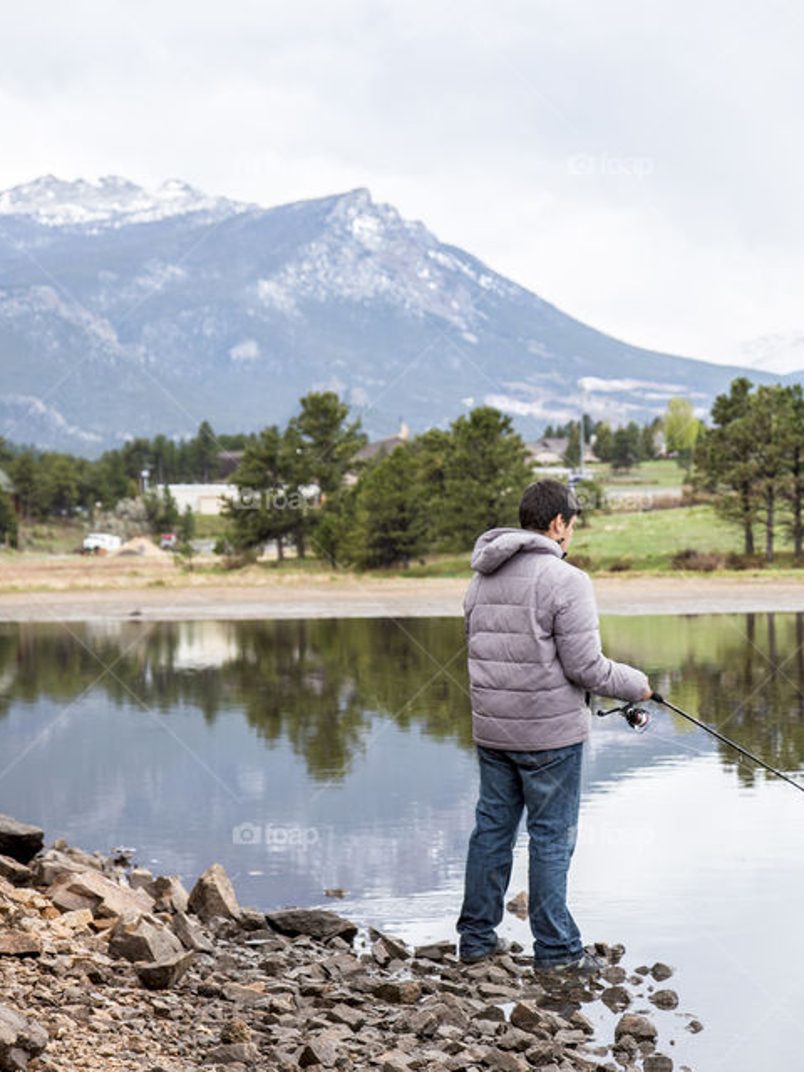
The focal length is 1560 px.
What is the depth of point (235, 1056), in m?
5.684
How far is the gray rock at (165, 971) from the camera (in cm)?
642.6
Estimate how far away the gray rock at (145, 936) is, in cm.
670.3
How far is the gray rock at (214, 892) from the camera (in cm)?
791.4
